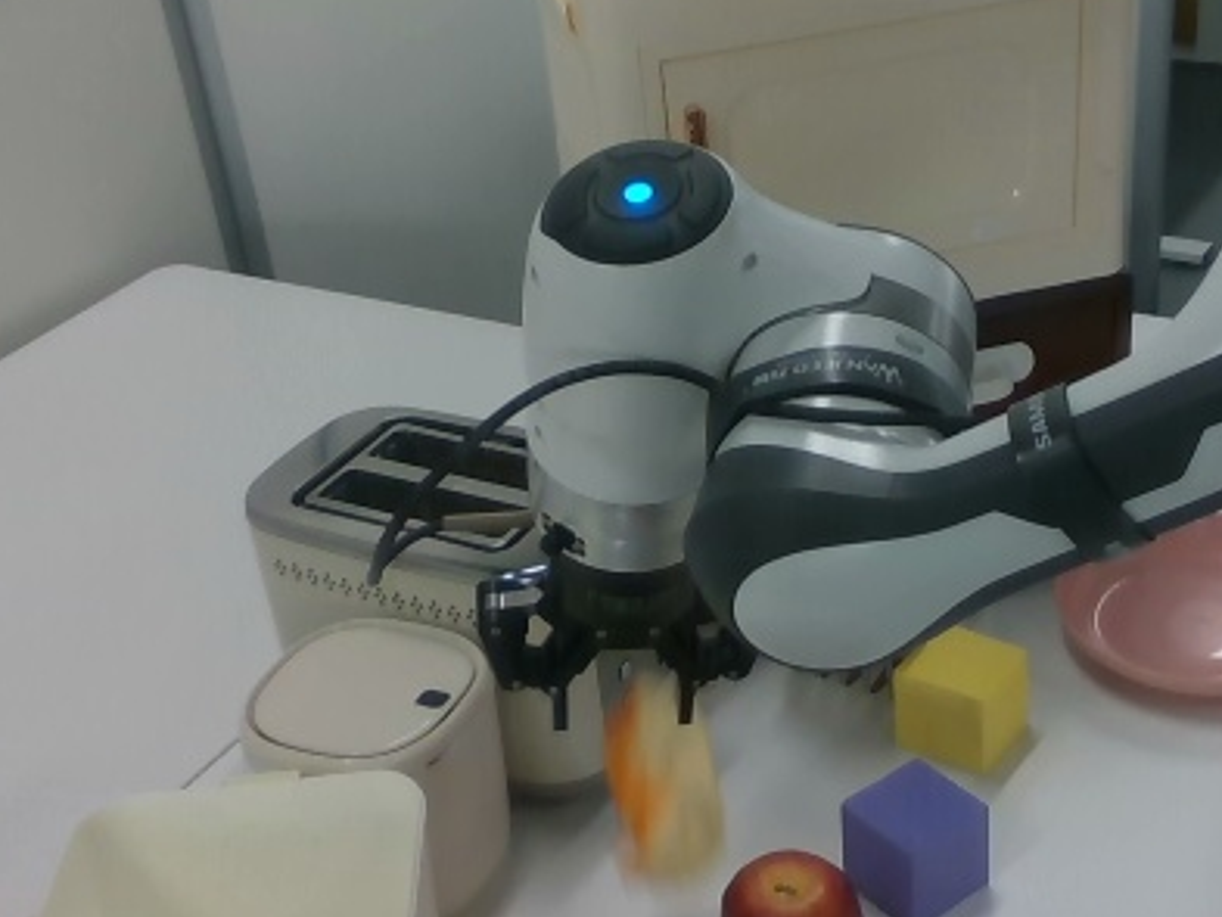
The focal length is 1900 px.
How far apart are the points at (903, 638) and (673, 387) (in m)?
0.130
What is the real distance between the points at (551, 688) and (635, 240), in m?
0.314
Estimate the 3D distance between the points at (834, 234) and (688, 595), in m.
0.203
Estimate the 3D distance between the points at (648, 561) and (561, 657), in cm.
12.7
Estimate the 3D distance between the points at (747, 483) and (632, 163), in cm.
13.1
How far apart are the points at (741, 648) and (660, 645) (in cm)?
4.3
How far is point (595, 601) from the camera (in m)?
0.835
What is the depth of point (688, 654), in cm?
90.6
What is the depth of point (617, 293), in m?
0.679
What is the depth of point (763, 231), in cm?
69.3
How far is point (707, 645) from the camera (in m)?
0.936
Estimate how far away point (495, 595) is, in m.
0.887
